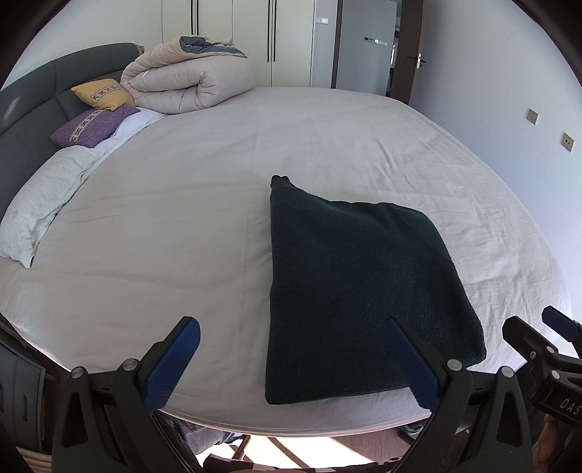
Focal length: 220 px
How far does the camera sit from the dark green knitted garment at [357, 277] in inches?

Around 9.5 inches

Identify whichever of the bed at [189, 204] and the rolled duvet at [189, 82] lies farther from the camera.

The rolled duvet

Depth estimate for the spot at [272, 161], please. Use inches.

Around 18.1 inches

What distance is the spot at [207, 395] from the camera at in inches?

Around 6.8 inches

How far are the bed at [189, 204] and the rolled duvet at [189, 82] from each other in inches?

Around 35.4 inches

